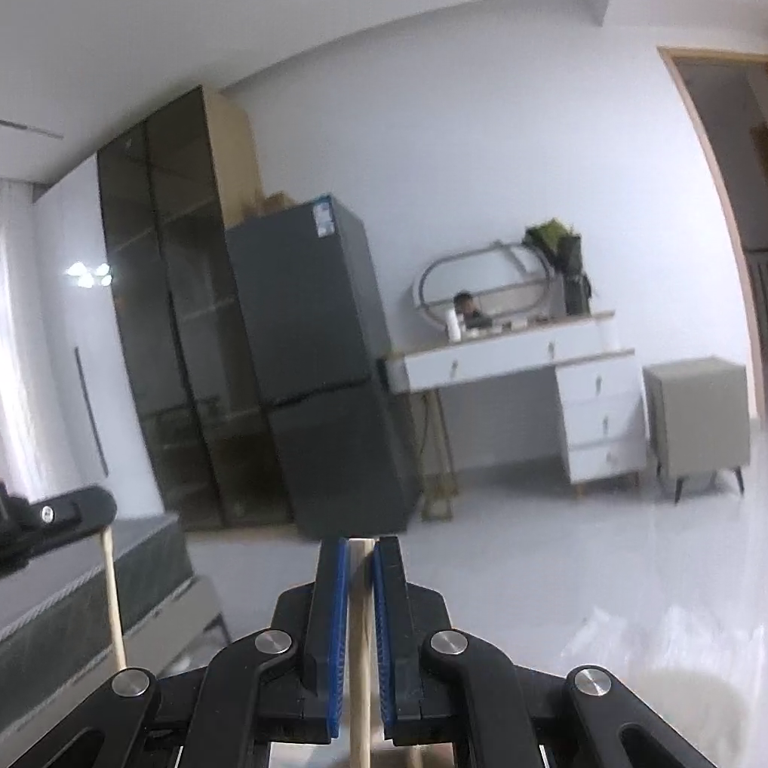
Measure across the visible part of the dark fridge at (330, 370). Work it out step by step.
True size ≈ 51.8 cm
Edges: (258, 388), (380, 359)
Size in pixels = sqrt((380 - 258)^2 + (388 - 359)^2) = 125 px
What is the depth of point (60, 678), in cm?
72.6
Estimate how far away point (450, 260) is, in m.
2.05
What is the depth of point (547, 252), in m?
1.85
